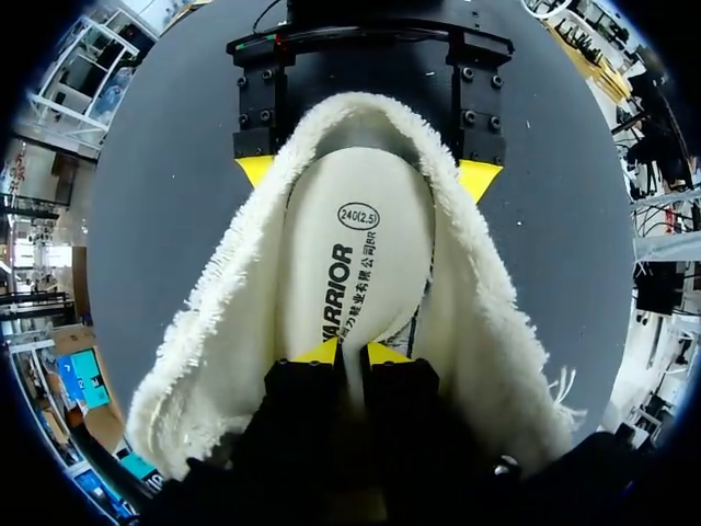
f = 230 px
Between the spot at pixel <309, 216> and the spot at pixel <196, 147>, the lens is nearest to the spot at pixel <309, 216>.
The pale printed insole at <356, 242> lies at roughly 101 mm from the camera.
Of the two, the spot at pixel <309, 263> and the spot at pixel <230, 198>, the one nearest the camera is the spot at pixel <309, 263>.
